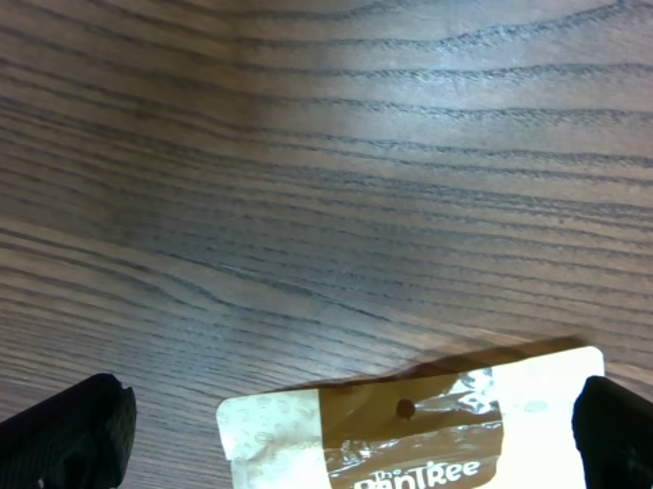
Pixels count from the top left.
Query: How far is the brown pouch at (448, 416) from where the picture was taken? Roughly is fine. Say it as you would aloud.
Result: seventeen centimetres
Query: What is the depth value of the surface at (134, 322)? Roughly is fine. Say it as you would aloud.
Result: seventeen centimetres
Query: Give the depth of the surface at (191, 336) relative to the camera. Roughly is fine. Say it as you would aloud.
Result: seventeen centimetres
Query: What is the depth value of the surface at (389, 353)? Roughly is fine. Say it as you would aloud.
Result: eighteen centimetres
Query: Which of the surface at (10, 122) and the surface at (389, 341) is the camera farther from?
Result: the surface at (389, 341)
Query: The surface at (533, 237) is how far from the camera? Roughly is fine. Say it as you would aloud.
Result: sixteen centimetres
